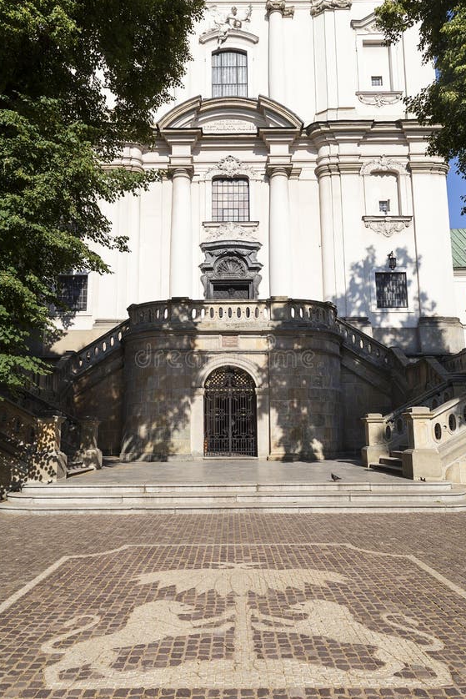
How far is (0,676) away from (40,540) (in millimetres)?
4345

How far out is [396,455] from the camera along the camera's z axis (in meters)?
14.2

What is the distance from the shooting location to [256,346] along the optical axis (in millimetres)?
17819

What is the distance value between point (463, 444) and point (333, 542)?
234 inches

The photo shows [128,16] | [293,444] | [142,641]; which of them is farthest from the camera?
[293,444]

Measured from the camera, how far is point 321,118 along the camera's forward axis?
87.9ft

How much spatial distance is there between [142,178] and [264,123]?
16.1 m

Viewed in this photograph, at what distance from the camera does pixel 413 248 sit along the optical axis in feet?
83.5

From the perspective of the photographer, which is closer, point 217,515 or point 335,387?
point 217,515

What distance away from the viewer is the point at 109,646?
4.12 metres

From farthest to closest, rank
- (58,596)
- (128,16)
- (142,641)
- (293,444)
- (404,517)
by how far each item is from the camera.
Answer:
1. (293,444)
2. (128,16)
3. (404,517)
4. (58,596)
5. (142,641)

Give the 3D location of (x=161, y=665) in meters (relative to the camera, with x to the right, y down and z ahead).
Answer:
(-0.53, 2.35, 3.81)

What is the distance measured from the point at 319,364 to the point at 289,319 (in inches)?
76.1

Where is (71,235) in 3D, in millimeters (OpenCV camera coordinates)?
(-3507, -2466, 11088)

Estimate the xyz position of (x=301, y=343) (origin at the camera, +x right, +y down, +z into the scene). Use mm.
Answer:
(2384, -217, 17893)

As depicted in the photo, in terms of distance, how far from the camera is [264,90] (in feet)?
91.1

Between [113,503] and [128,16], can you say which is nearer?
[113,503]

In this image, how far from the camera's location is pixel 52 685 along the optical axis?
11.6ft

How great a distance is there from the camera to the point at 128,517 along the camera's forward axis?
31.6 ft

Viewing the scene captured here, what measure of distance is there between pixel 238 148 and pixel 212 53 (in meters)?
6.17

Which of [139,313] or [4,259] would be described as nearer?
[4,259]

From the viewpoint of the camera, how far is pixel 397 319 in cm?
2478

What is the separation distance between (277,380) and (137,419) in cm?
499
